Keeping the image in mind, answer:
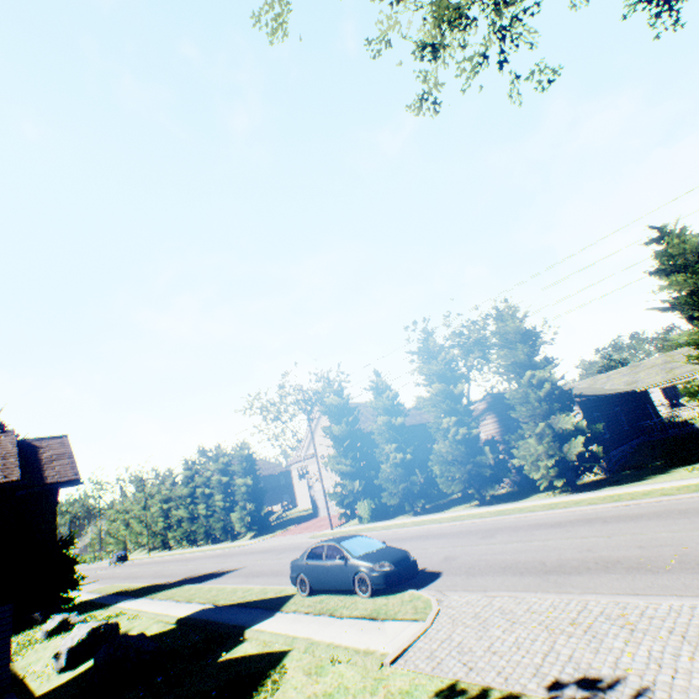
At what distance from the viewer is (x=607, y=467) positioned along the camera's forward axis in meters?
23.4

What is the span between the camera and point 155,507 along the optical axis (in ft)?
221

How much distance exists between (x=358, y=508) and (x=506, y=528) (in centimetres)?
1530

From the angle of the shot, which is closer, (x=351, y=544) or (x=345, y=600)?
(x=345, y=600)

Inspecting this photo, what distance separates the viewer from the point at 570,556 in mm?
10984

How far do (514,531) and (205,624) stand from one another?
465 inches

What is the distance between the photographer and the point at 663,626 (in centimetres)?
635

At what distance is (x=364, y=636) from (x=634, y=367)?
114 ft

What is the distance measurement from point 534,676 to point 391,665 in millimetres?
2730

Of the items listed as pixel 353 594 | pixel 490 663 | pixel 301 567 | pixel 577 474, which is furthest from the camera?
pixel 577 474

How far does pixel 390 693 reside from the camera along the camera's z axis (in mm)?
6688

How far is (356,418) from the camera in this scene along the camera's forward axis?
33843 millimetres

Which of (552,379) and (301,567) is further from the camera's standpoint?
(552,379)

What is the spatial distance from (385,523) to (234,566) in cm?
1035

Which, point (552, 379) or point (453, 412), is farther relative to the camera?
point (453, 412)

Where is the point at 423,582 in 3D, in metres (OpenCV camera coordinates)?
(2.26, 7.14, 12.14)

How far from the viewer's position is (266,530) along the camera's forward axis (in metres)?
44.6

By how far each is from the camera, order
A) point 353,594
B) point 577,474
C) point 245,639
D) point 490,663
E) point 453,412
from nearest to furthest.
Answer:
point 490,663 < point 245,639 < point 353,594 < point 577,474 < point 453,412

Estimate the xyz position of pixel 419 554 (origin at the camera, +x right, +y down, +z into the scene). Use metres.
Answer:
(2.83, 8.28, 16.01)

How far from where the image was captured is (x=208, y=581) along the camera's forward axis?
76.0 ft

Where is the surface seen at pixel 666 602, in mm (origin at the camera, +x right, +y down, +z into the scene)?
(5720, 4577, 7182)

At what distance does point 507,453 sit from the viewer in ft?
89.3

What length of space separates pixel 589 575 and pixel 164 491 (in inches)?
2651
